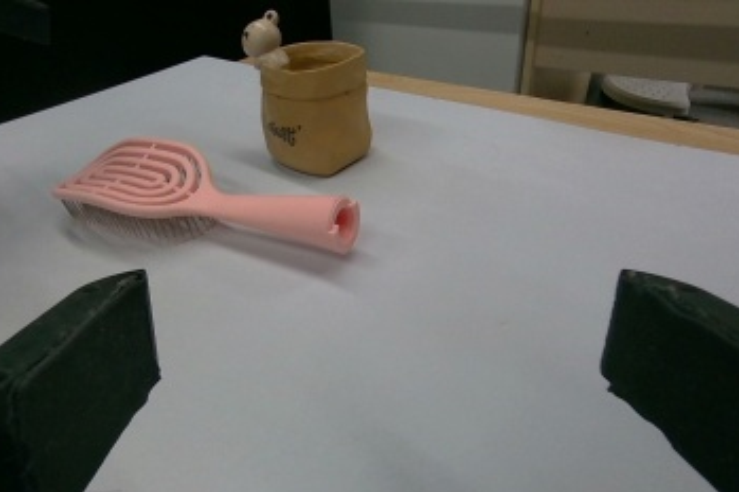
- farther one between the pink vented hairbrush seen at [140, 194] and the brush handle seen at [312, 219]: the pink vented hairbrush
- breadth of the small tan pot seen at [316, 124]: 2.9 in
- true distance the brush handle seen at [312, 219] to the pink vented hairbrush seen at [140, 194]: 4.8 in
